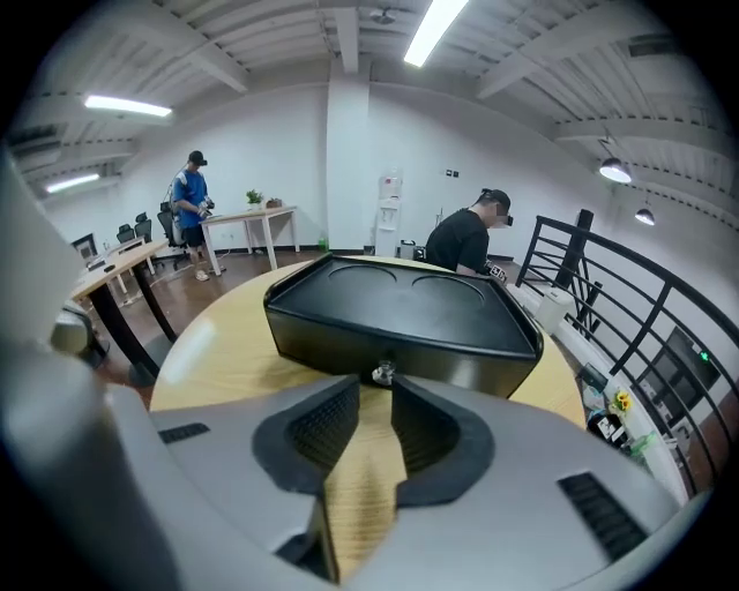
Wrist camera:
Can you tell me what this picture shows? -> A gripper with grey jaws and black pads faces a black box-like object on a round wooden table, in a white-walled room with two people, other tables and a black railing.
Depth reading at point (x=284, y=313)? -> ~14 cm.
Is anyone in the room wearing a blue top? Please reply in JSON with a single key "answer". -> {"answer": "yes"}
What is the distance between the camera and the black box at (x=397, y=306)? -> ~13 cm.
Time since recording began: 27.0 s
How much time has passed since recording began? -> 27.0 seconds have passed since recording began.
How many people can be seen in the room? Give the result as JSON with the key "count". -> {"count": 2}
